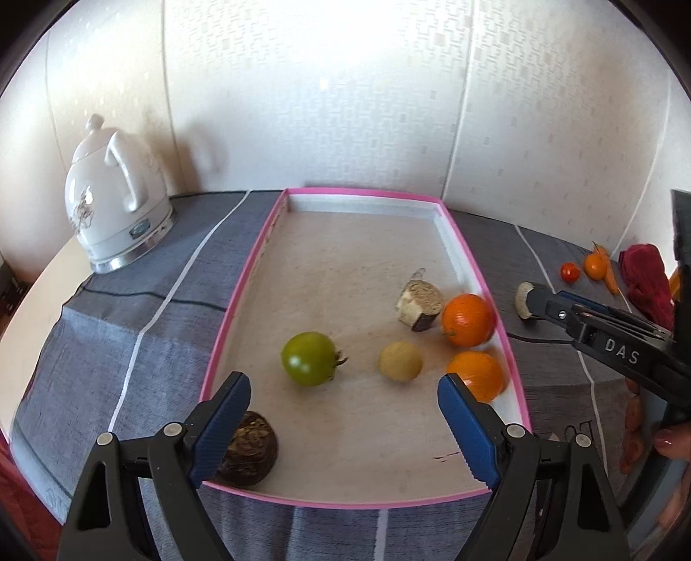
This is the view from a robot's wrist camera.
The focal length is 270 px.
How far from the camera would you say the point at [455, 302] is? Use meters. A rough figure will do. 0.18 m
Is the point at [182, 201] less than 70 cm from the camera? yes
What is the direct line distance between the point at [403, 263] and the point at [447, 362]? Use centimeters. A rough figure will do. 11 cm
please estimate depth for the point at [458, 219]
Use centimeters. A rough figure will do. 32 cm
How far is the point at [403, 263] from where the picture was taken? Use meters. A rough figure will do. 0.25 m
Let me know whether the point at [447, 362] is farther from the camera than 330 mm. no
